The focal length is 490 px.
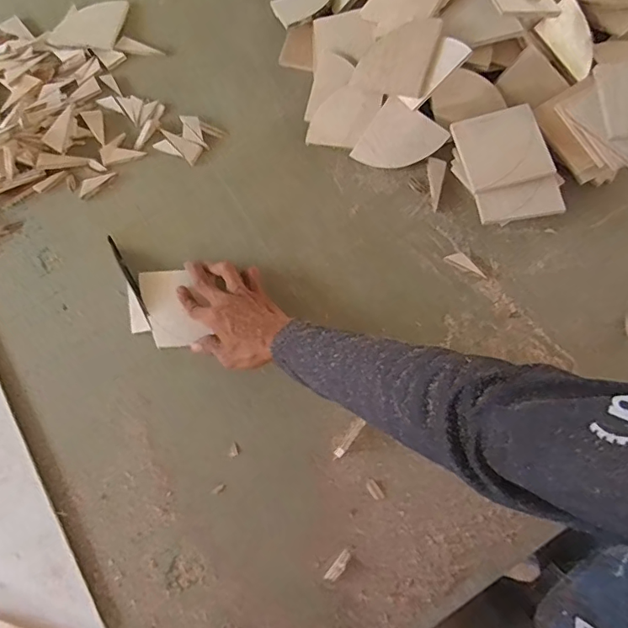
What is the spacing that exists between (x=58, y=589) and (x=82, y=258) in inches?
15.42

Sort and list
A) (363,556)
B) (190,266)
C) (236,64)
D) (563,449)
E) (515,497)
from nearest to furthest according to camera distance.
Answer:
(563,449) → (515,497) → (363,556) → (190,266) → (236,64)

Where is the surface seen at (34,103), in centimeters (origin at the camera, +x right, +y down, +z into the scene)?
(-41.5, -31.2, 69.4)

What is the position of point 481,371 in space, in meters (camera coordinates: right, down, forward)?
(0.123, 0.042, 0.372)

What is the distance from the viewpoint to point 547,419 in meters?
0.31

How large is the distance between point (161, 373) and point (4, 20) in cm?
62.8

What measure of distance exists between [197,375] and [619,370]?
0.50 metres

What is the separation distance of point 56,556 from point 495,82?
2.603 ft

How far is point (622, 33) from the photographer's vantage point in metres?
0.68

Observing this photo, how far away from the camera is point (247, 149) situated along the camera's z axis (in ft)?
2.23

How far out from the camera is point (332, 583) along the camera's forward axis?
0.56 meters

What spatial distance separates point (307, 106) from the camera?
68.5 centimetres

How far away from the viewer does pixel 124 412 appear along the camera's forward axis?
0.60 metres

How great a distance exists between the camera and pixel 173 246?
2.137 feet

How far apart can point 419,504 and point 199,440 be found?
0.26m

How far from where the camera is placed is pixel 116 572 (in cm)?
56.5

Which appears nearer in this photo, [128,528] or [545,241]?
[128,528]

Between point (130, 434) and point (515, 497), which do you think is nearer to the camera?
point (515, 497)

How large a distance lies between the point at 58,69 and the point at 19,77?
57mm

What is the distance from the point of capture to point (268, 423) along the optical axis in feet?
1.96

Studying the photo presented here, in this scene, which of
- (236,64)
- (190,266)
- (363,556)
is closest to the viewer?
(363,556)

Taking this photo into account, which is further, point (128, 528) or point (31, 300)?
point (31, 300)

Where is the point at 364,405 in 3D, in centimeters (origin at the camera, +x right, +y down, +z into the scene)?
(4.3, 7.9, 44.0)
